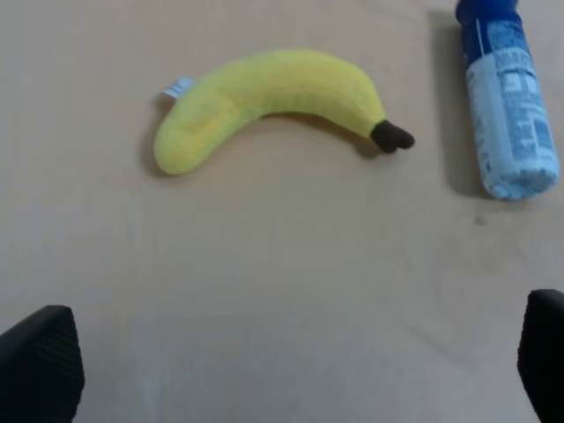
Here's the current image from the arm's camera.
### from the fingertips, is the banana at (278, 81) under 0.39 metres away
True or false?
True

